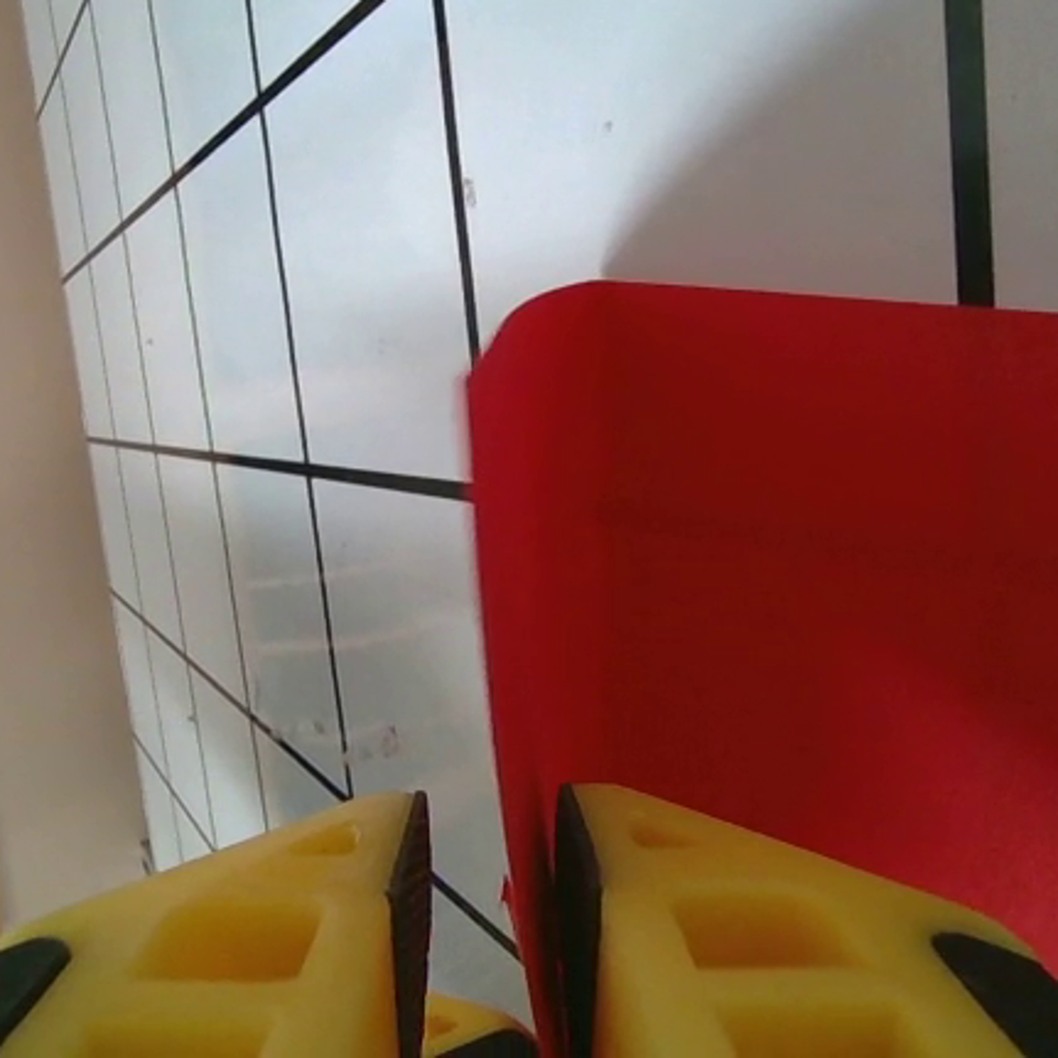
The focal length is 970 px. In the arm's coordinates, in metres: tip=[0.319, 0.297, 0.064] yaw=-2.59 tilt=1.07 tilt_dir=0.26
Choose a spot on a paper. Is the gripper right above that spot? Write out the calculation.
Paper: at (867, 617)
Spot straight below the gripper: (840, 719)
Offset right in the image ≈ 0.003 m
Offset up in the image ≈ 0.014 m
Image right, in the arm's axes = (cos(yaw), sin(yaw)) = (cos(-2.59), sin(-2.59)) = (-0.852, -0.524)
Image up, in the arm's axes = (-sin(yaw), cos(yaw)) = (0.524, -0.852)
Move = offset right × image right + offset up × image up = 0.003 × (-0.852, -0.524) + 0.014 × (0.524, -0.852) = (0.005, -0.013) m
Target = tip + move = (0.319, 0.297) + (0.005, -0.013) = (0.324, 0.284) m
Length of the move = √(0.005² + (-0.013)²) = 0.014 m
Lined up (within 0.02 m)? 0.014 < 0.02, so yes
